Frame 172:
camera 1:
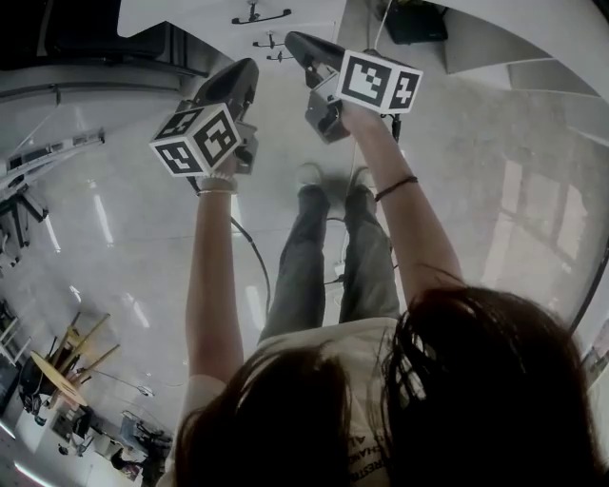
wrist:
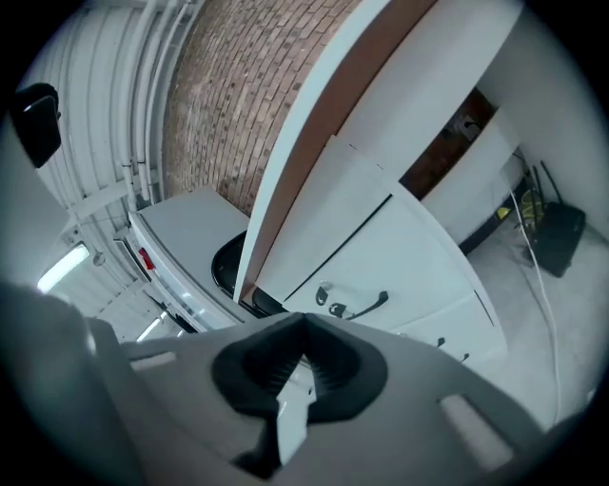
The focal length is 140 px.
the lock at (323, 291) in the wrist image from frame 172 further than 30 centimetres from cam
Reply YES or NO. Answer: NO
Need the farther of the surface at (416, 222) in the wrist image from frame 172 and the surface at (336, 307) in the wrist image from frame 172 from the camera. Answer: the surface at (336, 307) in the wrist image from frame 172
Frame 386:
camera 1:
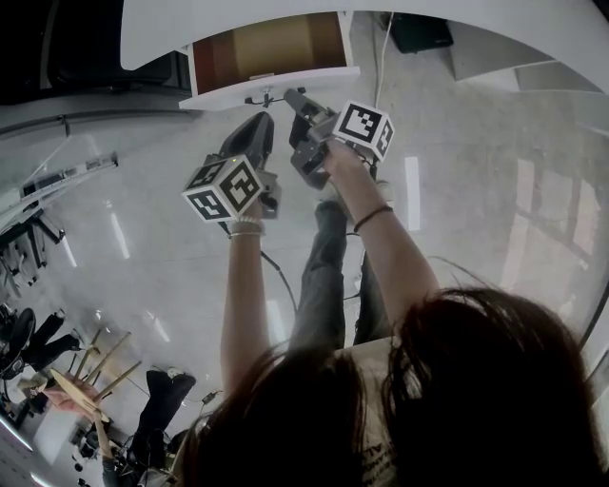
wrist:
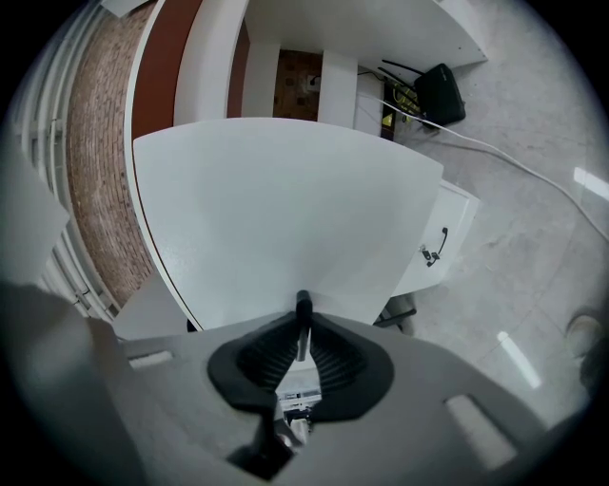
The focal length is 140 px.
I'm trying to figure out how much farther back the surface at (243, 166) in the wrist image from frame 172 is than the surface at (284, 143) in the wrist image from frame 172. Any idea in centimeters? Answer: around 72.1 centimetres
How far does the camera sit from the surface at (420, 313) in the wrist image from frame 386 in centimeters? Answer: around 48.4 centimetres
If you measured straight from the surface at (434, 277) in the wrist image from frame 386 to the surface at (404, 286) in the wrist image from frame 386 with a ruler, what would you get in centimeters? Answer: around 15.4 centimetres
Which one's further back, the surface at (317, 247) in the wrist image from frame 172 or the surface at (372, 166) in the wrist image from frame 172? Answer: the surface at (317, 247) in the wrist image from frame 172
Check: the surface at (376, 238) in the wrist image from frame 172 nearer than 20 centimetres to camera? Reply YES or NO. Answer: YES
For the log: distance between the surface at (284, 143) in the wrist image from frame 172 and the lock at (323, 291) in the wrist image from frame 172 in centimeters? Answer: around 18.7 centimetres
